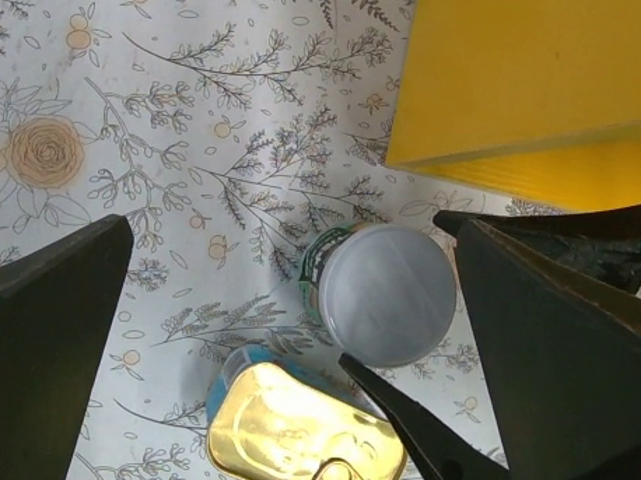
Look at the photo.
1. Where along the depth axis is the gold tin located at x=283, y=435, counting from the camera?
26 cm
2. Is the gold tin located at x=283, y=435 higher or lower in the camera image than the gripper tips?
lower
